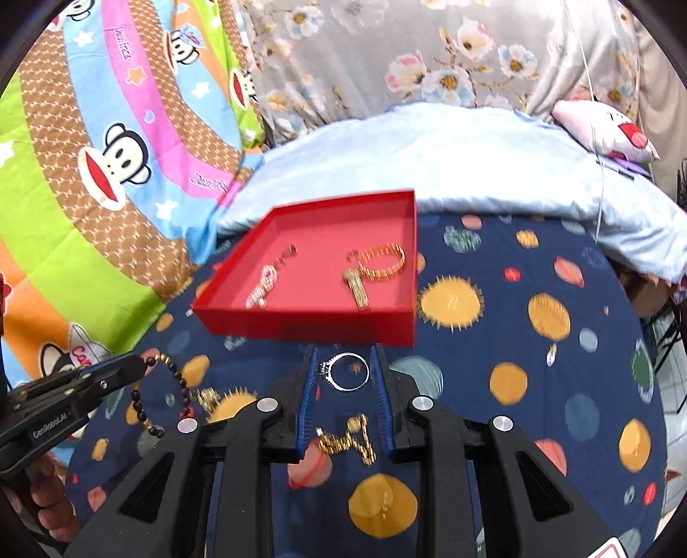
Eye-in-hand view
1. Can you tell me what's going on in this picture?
A black gripper with blue tips holds a silver-coloured ring over a dark blue spotted cloth, where a red box with jewellery in it sits among other pieces of jewellery, with colourful fabrics behind.
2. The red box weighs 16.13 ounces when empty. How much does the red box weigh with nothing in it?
16.13 ounces
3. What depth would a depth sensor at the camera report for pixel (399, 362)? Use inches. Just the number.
8.6
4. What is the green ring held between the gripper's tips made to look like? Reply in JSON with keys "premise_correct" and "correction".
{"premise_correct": false, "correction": "The ring between the gripper's tips is silver-coloured, not green."}
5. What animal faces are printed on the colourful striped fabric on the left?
Monkey faces
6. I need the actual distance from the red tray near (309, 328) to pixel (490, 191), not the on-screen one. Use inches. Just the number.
13.3
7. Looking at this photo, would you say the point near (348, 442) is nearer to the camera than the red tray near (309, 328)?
Yes.
